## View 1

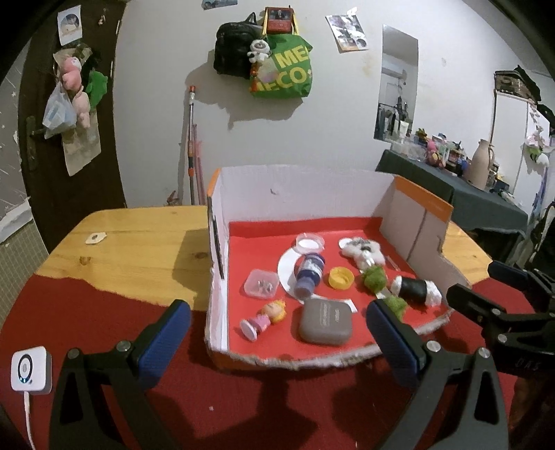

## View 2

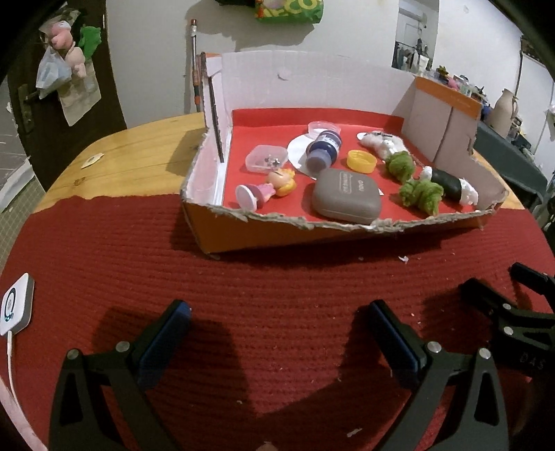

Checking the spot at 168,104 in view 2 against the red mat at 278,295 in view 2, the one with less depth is the red mat at 278,295 in view 2.
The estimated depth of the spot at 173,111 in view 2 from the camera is 106.8 cm.
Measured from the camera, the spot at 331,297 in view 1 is 22.9 cm away.
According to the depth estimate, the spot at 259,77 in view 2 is 20.4 cm from the camera.
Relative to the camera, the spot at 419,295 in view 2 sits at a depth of 11.3 cm.
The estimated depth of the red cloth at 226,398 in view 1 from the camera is 13.3 cm.
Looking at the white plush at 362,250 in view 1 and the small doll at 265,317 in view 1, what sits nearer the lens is the small doll.
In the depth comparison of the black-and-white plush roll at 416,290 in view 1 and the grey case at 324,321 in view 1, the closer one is the grey case.
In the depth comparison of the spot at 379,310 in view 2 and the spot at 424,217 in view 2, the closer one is the spot at 379,310 in view 2.
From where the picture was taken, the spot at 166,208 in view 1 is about 41.0 cm away.
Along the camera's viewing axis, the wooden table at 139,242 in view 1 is 30.6 cm out.
